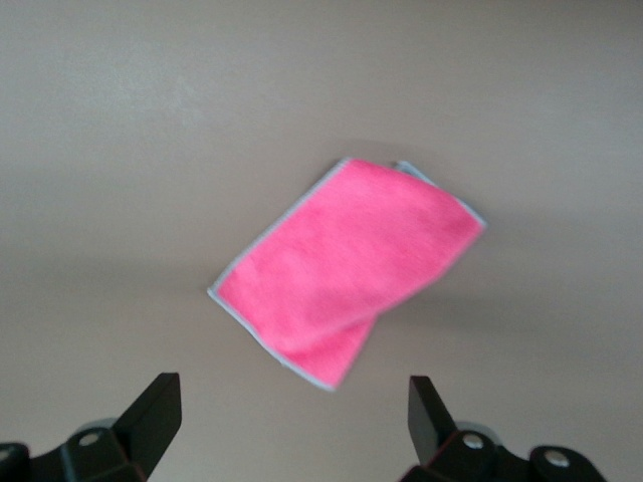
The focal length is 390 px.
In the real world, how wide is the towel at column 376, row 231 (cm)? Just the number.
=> 13.5
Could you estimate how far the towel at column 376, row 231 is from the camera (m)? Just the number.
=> 0.359
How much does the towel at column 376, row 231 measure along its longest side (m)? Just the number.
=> 0.230
